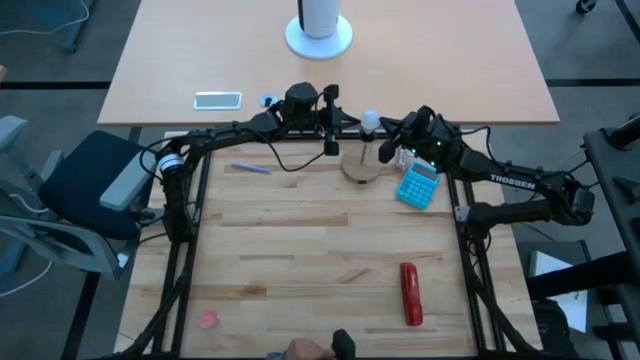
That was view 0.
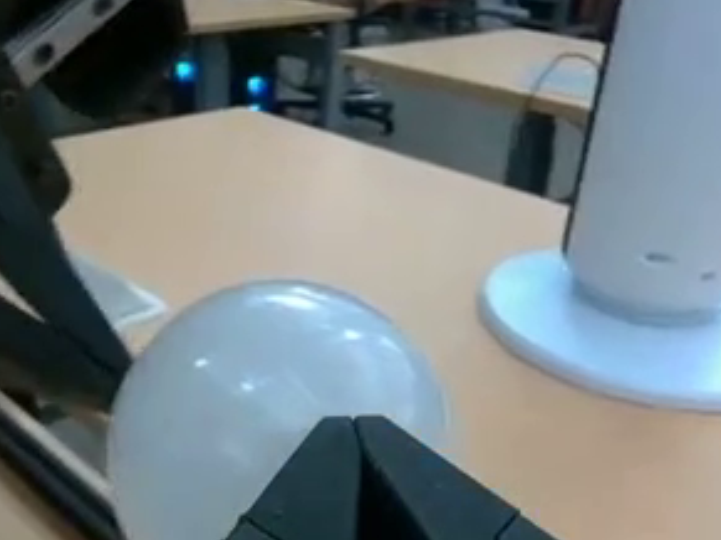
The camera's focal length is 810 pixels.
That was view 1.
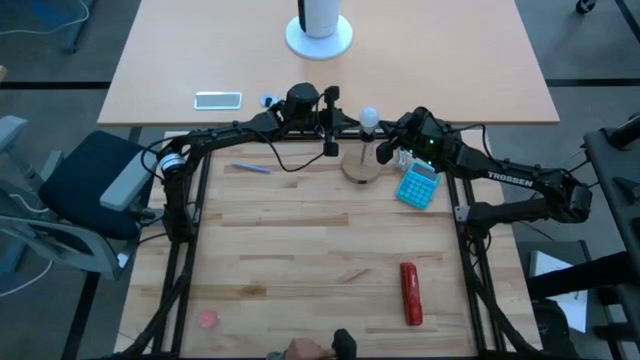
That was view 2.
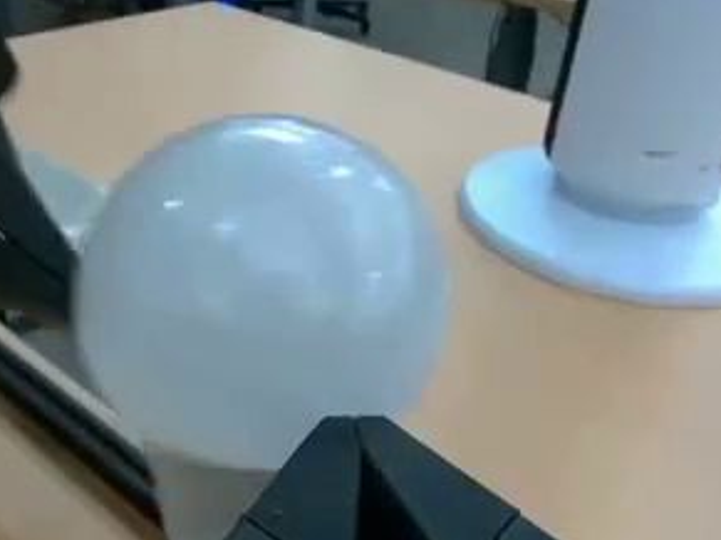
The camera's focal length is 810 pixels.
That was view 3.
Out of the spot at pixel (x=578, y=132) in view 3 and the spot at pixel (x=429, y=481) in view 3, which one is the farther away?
The spot at pixel (x=578, y=132) in view 3

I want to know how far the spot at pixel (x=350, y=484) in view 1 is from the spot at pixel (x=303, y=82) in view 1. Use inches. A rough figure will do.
137 inches

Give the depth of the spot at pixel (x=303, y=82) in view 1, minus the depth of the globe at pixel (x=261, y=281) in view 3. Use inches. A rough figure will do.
131 inches

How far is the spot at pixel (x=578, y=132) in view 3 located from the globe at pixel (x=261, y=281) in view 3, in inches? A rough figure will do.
25 inches

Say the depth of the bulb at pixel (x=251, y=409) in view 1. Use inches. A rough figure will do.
5 inches

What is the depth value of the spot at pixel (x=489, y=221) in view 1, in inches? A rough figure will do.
41 inches

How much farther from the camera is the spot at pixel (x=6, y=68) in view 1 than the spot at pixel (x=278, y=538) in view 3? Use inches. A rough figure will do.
4 inches

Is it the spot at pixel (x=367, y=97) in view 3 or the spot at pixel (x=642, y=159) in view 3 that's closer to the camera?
The spot at pixel (x=642, y=159) in view 3

